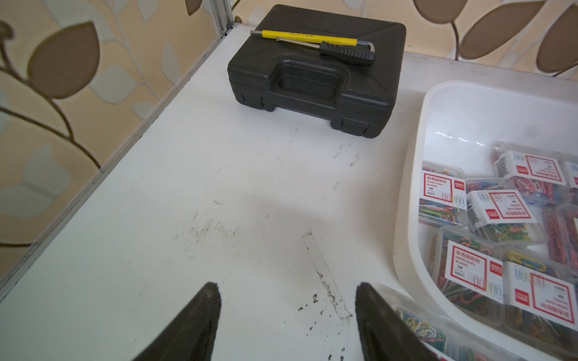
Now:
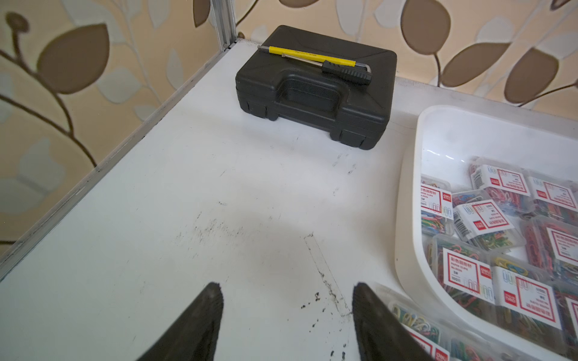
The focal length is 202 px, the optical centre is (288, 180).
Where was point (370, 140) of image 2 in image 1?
[374, 128]
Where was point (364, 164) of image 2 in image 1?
[368, 154]
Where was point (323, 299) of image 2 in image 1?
[321, 300]
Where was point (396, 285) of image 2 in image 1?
[398, 285]
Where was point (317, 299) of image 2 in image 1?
[315, 301]
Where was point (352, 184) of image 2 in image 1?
[354, 177]
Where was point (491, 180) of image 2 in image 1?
[518, 168]
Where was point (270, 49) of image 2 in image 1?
[263, 33]
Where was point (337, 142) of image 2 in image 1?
[339, 131]
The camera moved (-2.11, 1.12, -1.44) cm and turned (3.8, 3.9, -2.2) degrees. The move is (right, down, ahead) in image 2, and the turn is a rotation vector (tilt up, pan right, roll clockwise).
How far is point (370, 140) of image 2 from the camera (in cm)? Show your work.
Match in image 1: (374, 128)
Lens distortion: small
With the camera's turn undone = (374, 128) rotated by (-3.8, -3.9, 2.2) degrees = (359, 146)
Shift in x = 359 − 370 = -11 px
Pixels from centre = 359 − 288 = 71 px
Depth = (focal length × move right − pixels from centre × move ahead) / shift = (202 × (-2.11) − 71 × (-1.44)) / (-11) = (-426.22 − (-102.24)) / (-11) = -323.98 / (-11) = 29.5 cm
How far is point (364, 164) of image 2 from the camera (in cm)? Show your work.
Match in image 1: (368, 154)
Lens distortion: small
With the camera's turn undone = (368, 154) rotated by (-3.8, -3.9, 2.2) degrees = (353, 171)
Shift in x = 353 − 364 = -11 px
Pixels from centre = 353 − 288 = 65 px
Depth = (focal length × move right − pixels from centre × move ahead) / shift = (202 × (-2.11) − 65 × (-1.44)) / (-11) = (-426.22 − (-93.6)) / (-11) = -332.62 / (-11) = 30.2 cm
